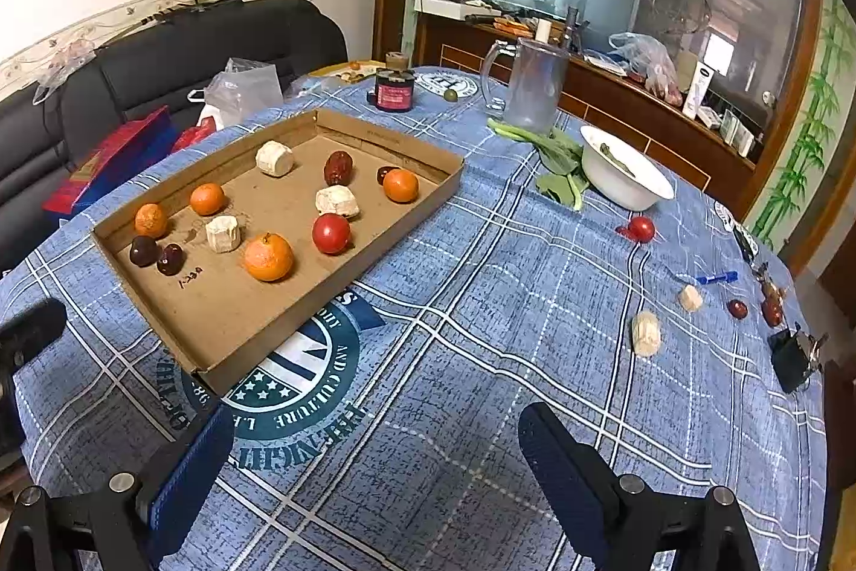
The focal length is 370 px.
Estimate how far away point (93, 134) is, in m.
0.768
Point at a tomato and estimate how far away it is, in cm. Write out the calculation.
Position in the image: (332, 229)
Edges: (331, 213), (331, 254)
Apparent size = 254 − 213 = 41 px
Real size ≈ 3.2 cm
Distance from the camera = focal length × real size ÷ apparent size = 370 × 3.2 ÷ 41 = 28.9 cm
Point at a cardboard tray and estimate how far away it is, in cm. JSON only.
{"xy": [218, 319], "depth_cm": 24.4}
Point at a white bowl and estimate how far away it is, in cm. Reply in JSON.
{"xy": [638, 194], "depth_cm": 34.8}
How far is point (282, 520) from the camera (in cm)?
16.6
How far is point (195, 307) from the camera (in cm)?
25.0
